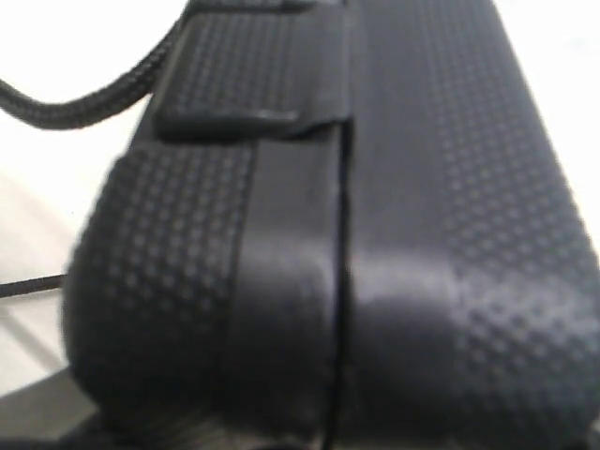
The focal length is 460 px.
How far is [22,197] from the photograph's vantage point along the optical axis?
10.54 inches

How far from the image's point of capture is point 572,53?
414 mm

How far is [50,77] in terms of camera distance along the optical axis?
1.066 feet

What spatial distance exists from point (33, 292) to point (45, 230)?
38 mm

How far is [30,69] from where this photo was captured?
32.2 cm

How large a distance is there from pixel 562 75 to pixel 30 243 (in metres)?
0.448

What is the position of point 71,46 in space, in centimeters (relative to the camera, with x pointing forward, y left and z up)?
(34.9, 17.0, 12.0)

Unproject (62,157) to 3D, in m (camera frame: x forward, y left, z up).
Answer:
(0.291, 0.148, 0.030)

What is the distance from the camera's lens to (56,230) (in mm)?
263

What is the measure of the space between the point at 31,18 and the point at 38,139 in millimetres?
121

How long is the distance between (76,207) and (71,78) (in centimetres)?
11.1

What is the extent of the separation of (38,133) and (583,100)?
0.450 meters

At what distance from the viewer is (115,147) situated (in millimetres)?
310

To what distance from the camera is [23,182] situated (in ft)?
0.895

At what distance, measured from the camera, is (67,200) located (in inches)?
10.87

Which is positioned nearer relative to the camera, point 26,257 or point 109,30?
point 26,257

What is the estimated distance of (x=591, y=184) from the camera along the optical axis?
0.469 meters

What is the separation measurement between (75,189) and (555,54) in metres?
0.413

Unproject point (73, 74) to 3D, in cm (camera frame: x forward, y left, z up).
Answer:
(33.4, 16.1, 9.4)
